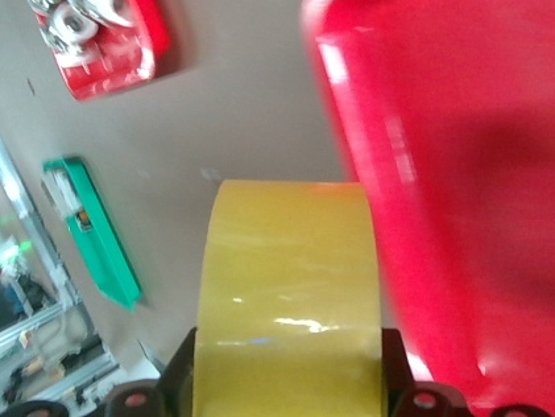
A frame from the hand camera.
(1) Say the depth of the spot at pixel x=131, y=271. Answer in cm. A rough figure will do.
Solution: 106 cm
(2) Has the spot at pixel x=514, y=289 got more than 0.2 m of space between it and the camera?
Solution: Yes
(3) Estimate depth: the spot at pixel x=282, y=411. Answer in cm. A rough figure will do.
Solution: 13 cm
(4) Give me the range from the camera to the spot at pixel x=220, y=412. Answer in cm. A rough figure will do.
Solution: 13 cm
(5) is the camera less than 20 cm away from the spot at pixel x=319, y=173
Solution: No
